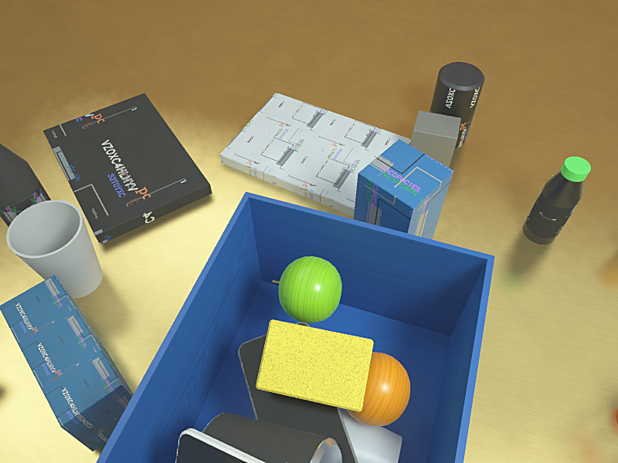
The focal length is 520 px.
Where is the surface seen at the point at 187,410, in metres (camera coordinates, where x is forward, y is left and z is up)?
(0.533, 0.125, -0.185)

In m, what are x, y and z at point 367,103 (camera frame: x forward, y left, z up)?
(0.897, -0.101, 0.223)

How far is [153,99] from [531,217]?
25.43 inches

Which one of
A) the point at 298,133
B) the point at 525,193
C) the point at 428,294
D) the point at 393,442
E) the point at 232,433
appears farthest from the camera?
the point at 298,133

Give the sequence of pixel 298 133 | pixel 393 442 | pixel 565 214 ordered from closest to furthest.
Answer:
1. pixel 393 442
2. pixel 565 214
3. pixel 298 133

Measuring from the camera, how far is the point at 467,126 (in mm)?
793

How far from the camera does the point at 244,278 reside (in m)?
0.604

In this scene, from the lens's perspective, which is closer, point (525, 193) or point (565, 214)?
point (565, 214)

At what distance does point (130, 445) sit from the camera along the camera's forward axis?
16.62 inches

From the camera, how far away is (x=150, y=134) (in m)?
0.821

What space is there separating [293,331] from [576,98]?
0.726m

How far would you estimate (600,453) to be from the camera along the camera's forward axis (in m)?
0.549

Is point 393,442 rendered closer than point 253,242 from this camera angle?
Yes

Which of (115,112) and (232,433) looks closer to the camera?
(232,433)

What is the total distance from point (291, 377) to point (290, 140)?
45.6 centimetres

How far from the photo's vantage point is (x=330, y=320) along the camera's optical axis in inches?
25.26

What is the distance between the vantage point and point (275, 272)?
65.0cm

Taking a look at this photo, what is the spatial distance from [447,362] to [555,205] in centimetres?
24.5

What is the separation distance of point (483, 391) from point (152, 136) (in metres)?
0.603

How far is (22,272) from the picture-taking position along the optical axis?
0.692 meters

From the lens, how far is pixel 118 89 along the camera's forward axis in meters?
0.924

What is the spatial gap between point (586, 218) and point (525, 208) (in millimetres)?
84

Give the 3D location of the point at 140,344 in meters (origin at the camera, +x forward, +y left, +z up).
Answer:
(0.627, 0.205, -0.137)
